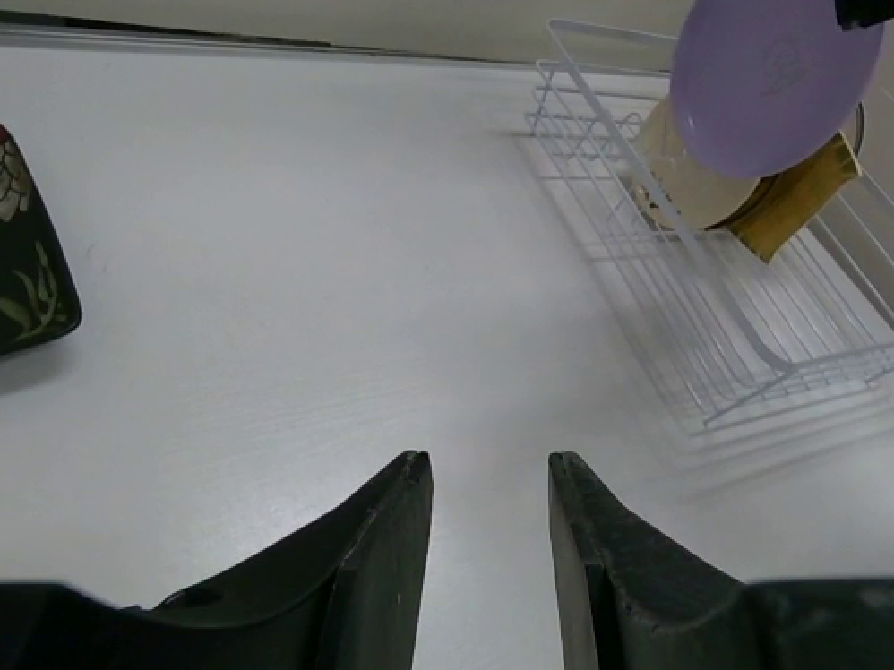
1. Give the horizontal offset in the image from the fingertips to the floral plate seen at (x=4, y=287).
29.5 cm to the left.
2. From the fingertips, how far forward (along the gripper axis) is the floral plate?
It's 22.4 cm.
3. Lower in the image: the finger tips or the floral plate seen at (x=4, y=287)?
The finger tips are lower in the image.
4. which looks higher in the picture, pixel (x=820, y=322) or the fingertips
In the picture, pixel (x=820, y=322) appears higher than the fingertips.
